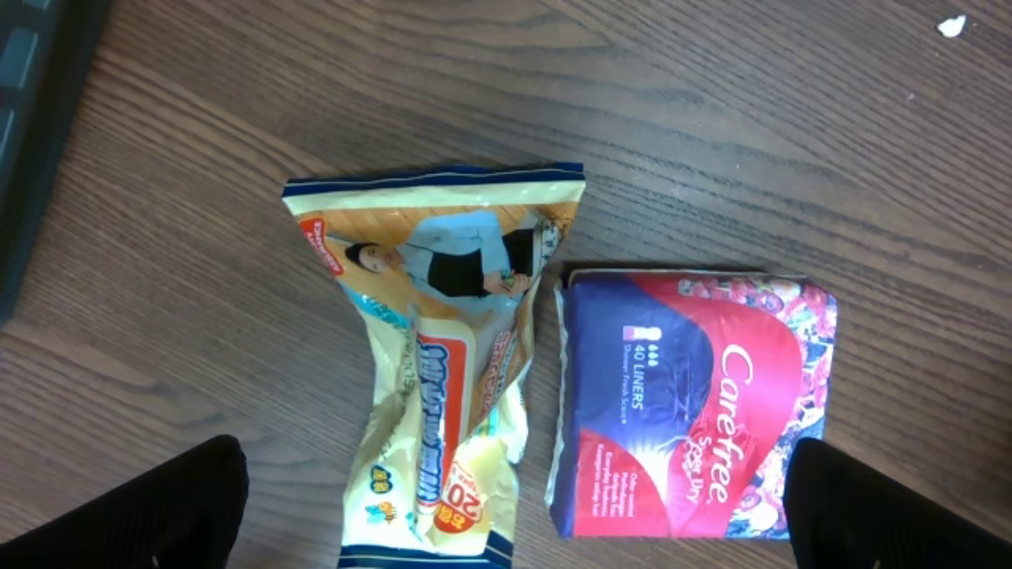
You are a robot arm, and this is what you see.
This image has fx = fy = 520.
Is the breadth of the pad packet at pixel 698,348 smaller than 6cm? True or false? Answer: false
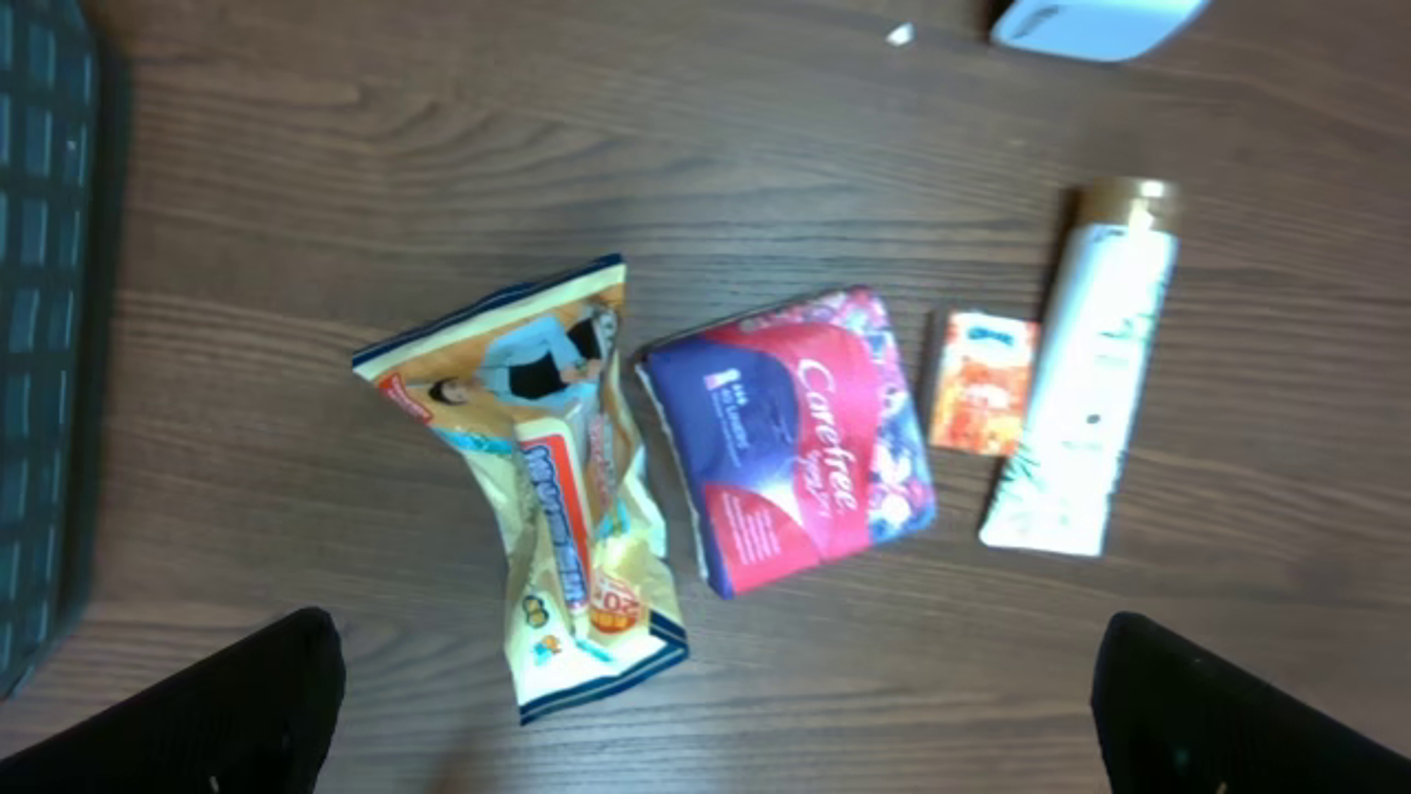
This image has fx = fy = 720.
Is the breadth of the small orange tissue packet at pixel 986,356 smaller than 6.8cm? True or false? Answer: true
